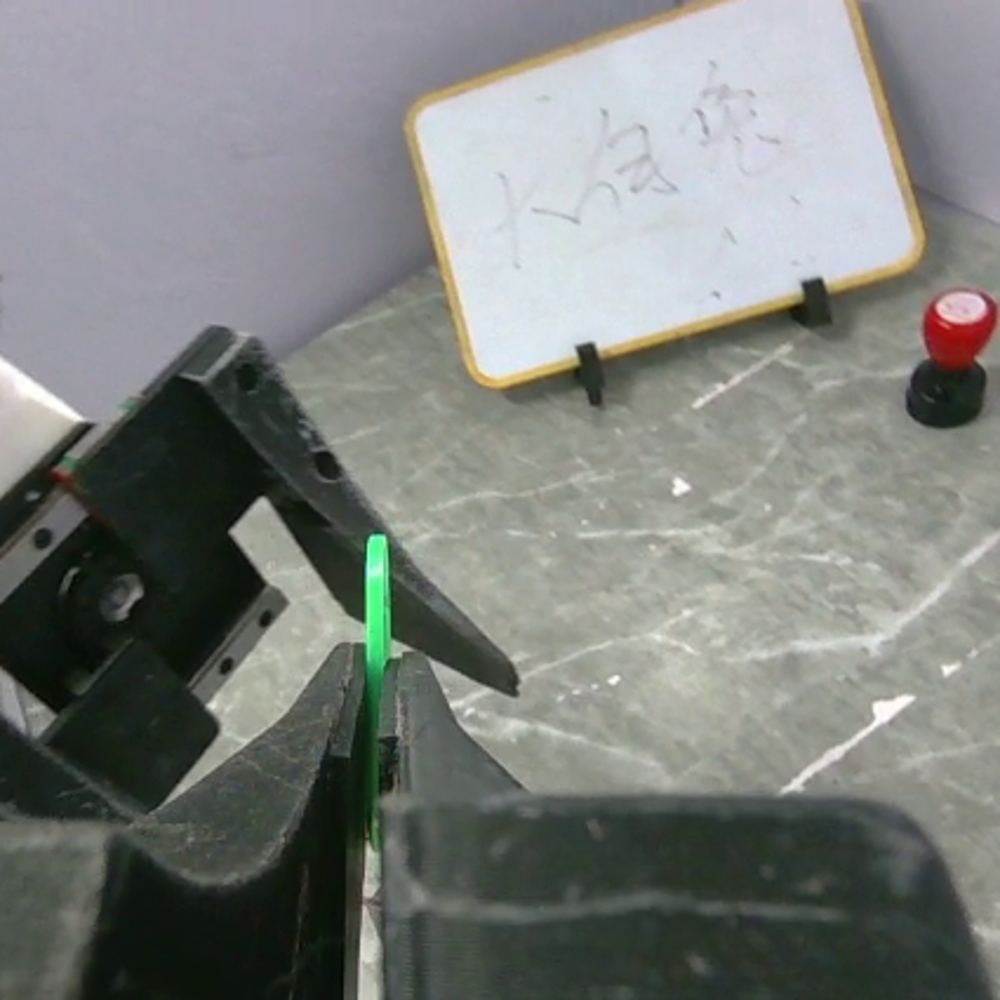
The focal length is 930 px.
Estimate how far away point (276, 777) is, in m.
0.093
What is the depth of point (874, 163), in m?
0.584
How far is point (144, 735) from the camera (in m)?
0.259
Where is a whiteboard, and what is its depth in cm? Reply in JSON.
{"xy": [641, 187], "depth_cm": 61.2}
